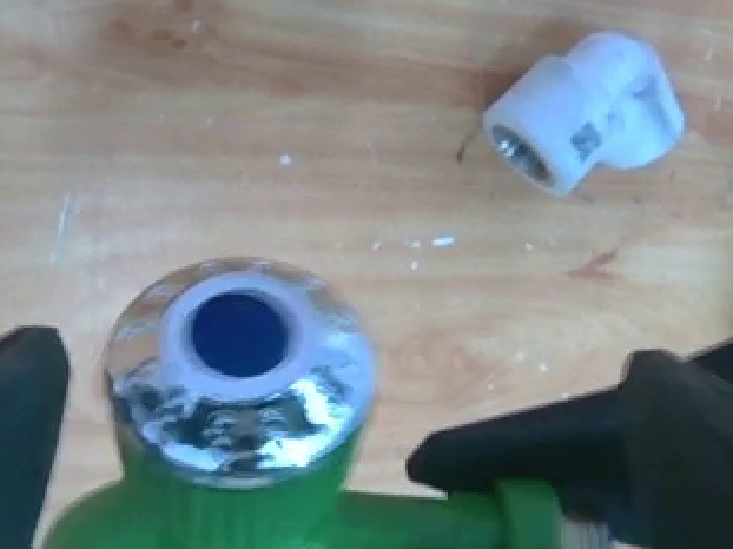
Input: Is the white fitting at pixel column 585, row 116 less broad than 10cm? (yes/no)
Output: yes
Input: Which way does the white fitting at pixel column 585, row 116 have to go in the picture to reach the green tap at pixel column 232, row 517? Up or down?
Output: down
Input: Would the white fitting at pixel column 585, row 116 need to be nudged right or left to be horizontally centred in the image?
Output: left
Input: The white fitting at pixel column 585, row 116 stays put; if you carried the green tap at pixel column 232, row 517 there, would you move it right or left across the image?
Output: right
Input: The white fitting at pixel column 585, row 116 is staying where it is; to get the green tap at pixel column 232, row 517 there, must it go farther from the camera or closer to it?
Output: farther
